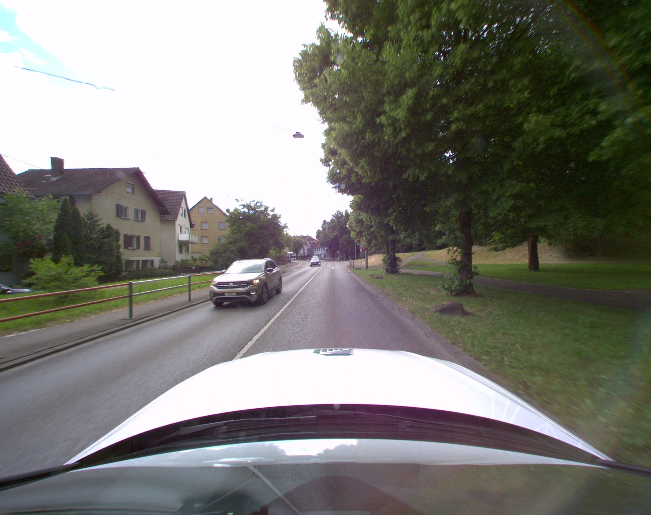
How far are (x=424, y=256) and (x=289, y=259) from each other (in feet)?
95.9

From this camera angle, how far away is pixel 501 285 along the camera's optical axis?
11402mm

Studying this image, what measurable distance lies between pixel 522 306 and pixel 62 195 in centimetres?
2867

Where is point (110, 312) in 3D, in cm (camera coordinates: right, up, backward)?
(-625, -159, -693)

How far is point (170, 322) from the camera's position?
20.1 feet

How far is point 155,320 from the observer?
20.8ft

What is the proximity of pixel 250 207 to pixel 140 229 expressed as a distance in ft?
35.6

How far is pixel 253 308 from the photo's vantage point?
748cm

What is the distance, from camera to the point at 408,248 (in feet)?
210

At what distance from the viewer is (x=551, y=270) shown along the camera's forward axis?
17830 millimetres

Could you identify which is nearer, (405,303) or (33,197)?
(405,303)

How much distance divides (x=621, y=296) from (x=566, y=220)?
5833 mm

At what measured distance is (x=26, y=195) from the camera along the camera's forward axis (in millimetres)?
14240

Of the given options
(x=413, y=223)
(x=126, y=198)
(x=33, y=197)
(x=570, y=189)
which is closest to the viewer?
(x=570, y=189)

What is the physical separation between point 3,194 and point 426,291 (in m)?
23.5

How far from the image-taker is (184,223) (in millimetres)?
35836

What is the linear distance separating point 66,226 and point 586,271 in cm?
3380

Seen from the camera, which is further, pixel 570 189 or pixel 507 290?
pixel 507 290

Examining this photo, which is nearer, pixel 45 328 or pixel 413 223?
pixel 45 328

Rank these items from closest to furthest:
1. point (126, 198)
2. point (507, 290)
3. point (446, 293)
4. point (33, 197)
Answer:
point (446, 293), point (507, 290), point (33, 197), point (126, 198)

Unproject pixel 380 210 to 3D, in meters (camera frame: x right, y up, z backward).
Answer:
(2.17, 1.94, -10.46)

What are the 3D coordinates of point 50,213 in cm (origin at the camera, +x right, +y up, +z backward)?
(-1790, 269, -1560)

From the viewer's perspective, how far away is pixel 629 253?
2288cm
